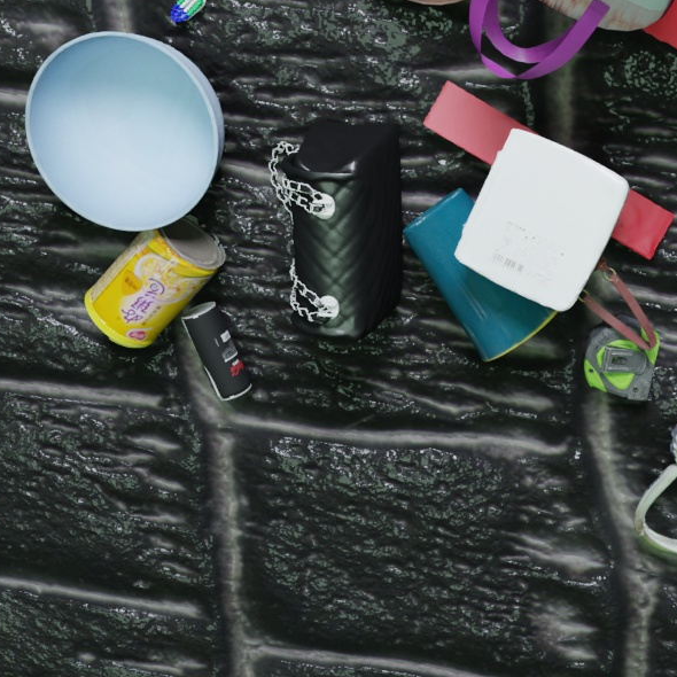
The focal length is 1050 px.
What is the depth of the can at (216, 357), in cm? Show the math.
Opposite edges: (197, 304), (242, 395)
Real size ≈ 8.6 cm
Size in pixels = √((242 − 197)² + (395 − 304)²) = 102 px
Distance from the camera = focal length × real size / size in pixels = 1050 × 8.6 / 102 = 88.5 cm
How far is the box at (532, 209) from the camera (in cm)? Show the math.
Opposite edges: (573, 149), (510, 291)
Real size ≈ 11.4 cm
Size in pixels = √((573 − 510)² + (291 − 149)²) = 155 px
Distance from the camera = focal length × real size / size in pixels = 1050 × 11.4 / 155 = 77.2 cm
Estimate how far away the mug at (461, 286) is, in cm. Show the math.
Opposite edges: (428, 208), (524, 342)
Real size ≈ 13.0 cm
Size in pixels = √((524 − 428)² + (342 − 208)²) = 165 px
Distance from the camera = focal length × real size / size in pixels = 1050 × 13.0 / 165 = 82.7 cm
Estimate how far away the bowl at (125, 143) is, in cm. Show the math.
Opposite edges: (25, 131), (224, 131)
Real size ≈ 15.4 cm
Size in pixels = 224 − 25 = 199 px
Distance from the camera = focal length × real size / size in pixels = 1050 × 15.4 / 199 = 81.3 cm
